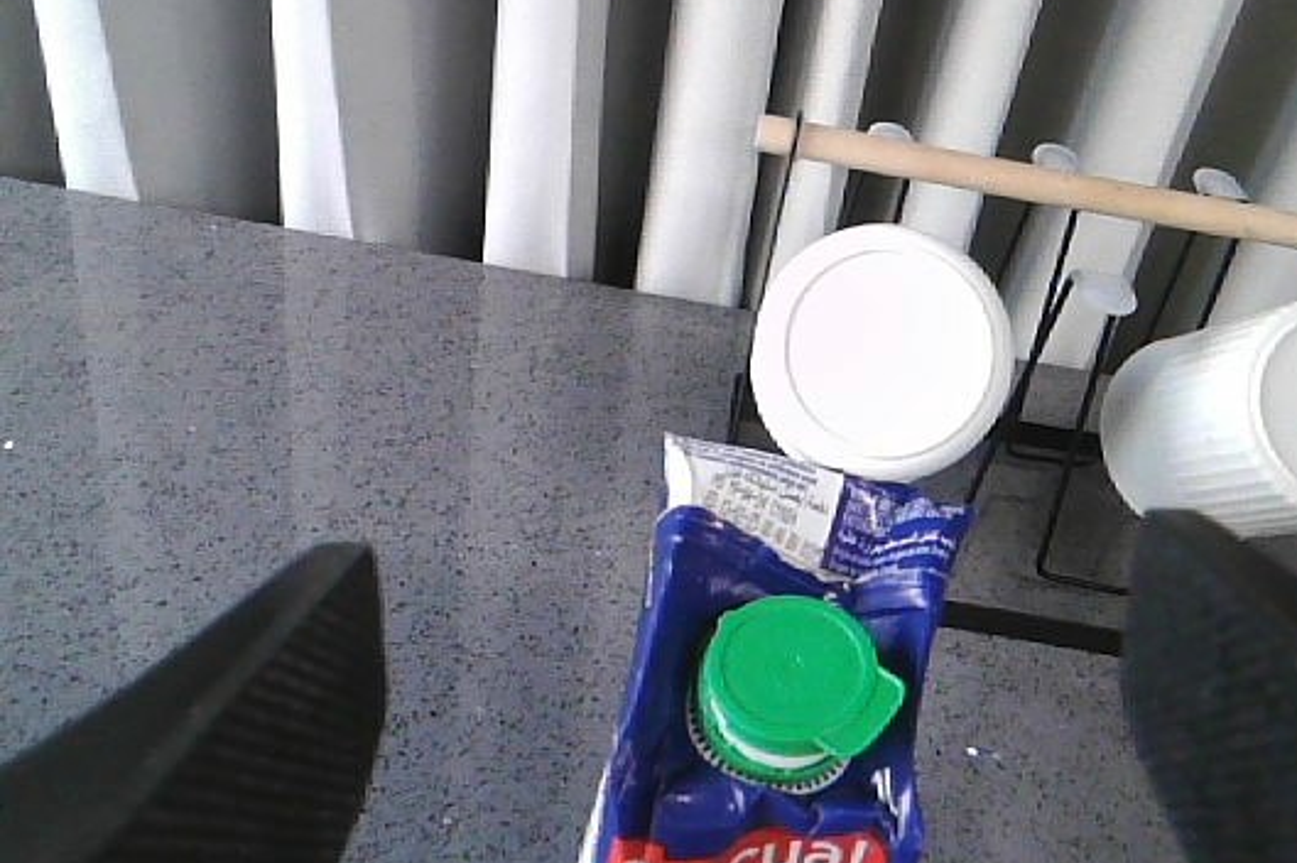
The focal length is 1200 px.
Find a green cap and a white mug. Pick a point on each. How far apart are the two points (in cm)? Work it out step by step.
Green cap: at (798, 697), depth ≈ 21.1 cm
White mug: at (1288, 420), depth ≈ 39.7 cm
Offset in the image plane ≈ 16.5 cm
Depth offset = 39.7 - 21.1 = 18.6 cm
Distance = √(offset in the image plane² + depth offset²) = √(16.5² + 18.6²) = 24.9 cm
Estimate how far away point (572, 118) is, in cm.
59.0
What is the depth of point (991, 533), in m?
0.531
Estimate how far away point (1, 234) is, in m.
0.599
